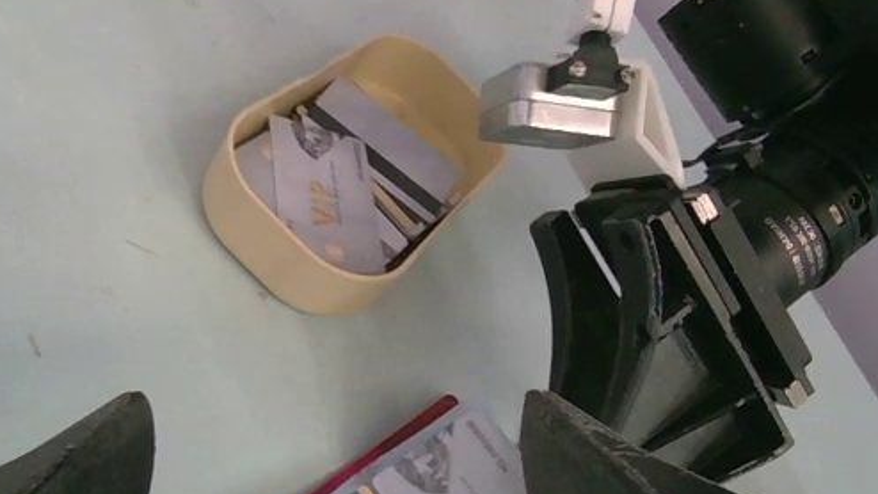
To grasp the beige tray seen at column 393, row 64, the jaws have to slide right.
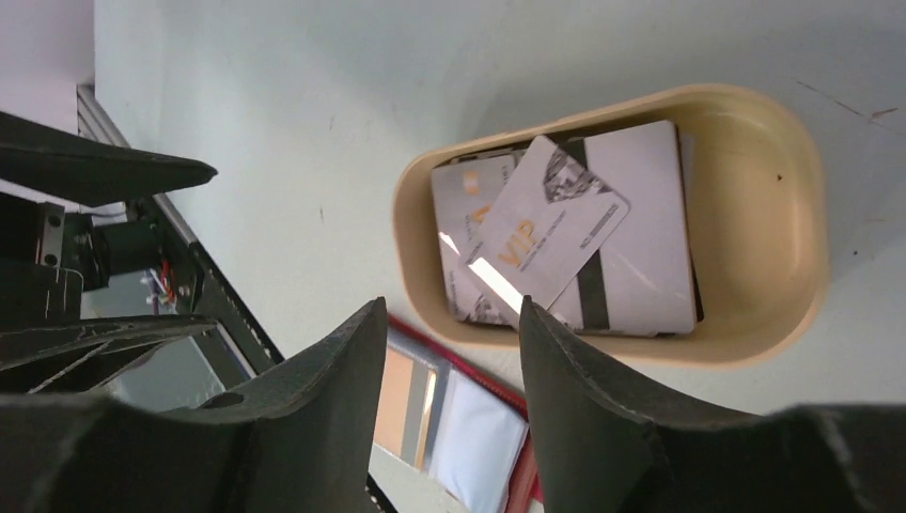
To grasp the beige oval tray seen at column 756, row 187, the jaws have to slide right.
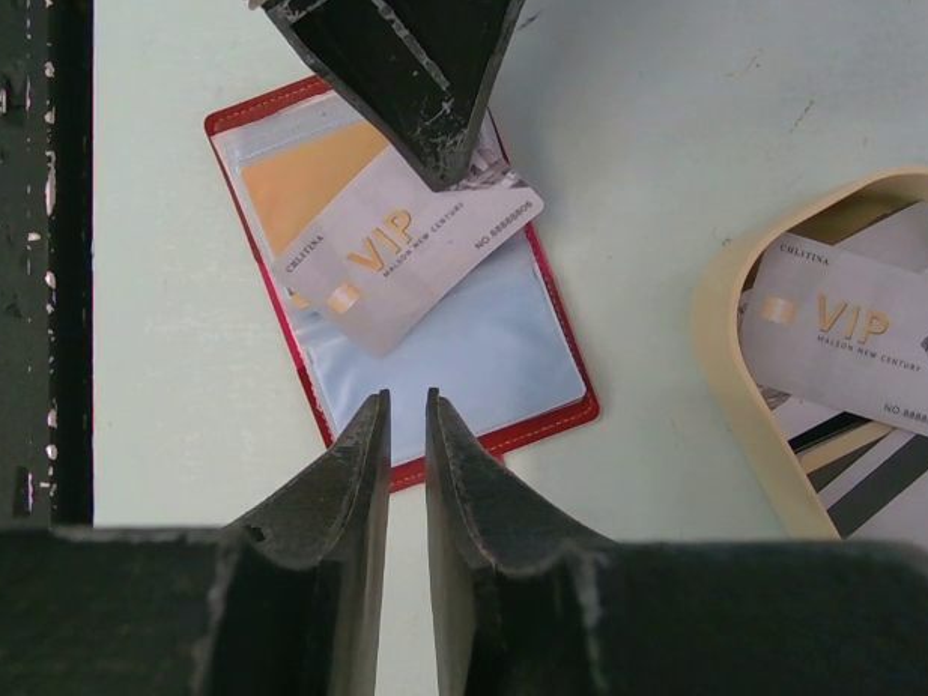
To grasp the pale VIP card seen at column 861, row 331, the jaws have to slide right.
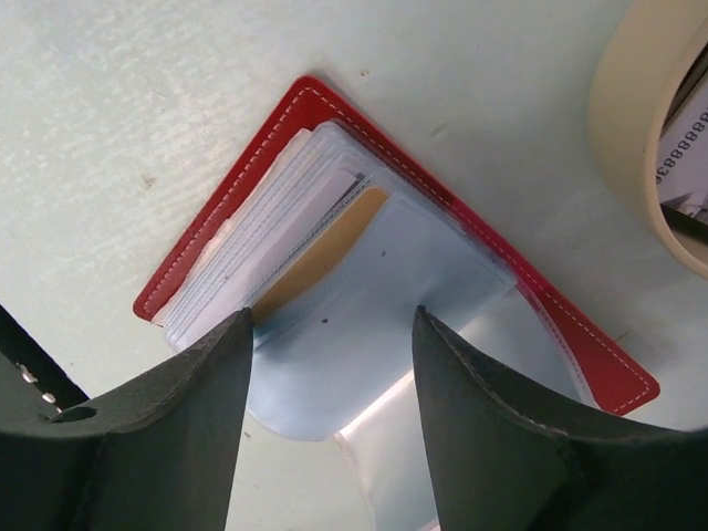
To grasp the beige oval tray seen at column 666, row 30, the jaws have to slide right.
